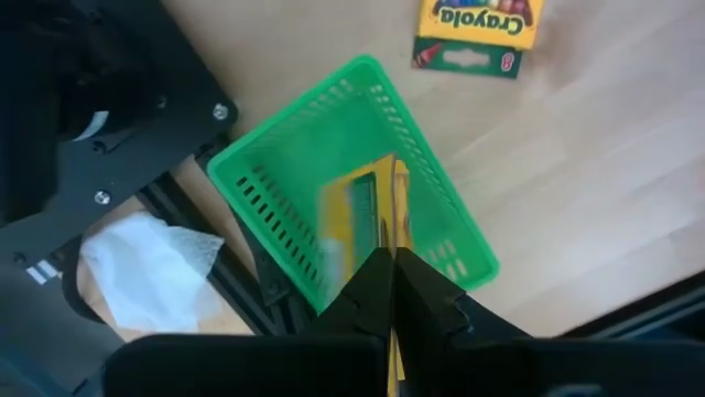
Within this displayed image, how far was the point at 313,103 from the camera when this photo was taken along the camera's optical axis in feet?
0.644

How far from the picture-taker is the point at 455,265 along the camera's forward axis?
0.758ft

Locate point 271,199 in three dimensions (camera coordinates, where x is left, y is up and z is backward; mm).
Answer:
(57, 2, -242)

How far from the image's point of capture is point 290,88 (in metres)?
0.241

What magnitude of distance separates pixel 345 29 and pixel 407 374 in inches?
8.25

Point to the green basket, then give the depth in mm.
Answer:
[289,119], 200 mm

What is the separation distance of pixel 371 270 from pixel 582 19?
234 millimetres

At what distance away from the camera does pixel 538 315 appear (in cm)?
29.8

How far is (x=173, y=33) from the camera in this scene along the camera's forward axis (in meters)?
0.213

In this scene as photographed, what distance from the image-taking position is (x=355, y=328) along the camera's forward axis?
0.060 meters

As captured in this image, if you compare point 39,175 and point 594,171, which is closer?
point 39,175

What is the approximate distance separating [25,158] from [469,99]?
23.1 centimetres

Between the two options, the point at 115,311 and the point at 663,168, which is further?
the point at 115,311

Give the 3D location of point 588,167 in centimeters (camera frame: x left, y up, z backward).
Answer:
(-16.7, 2.5, -25.4)

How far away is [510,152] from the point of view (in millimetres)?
252

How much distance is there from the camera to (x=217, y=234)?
0.891 feet

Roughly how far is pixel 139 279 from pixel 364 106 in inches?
8.68

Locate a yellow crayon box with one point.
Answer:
[382, 210]

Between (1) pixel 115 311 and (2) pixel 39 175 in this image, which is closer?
(2) pixel 39 175
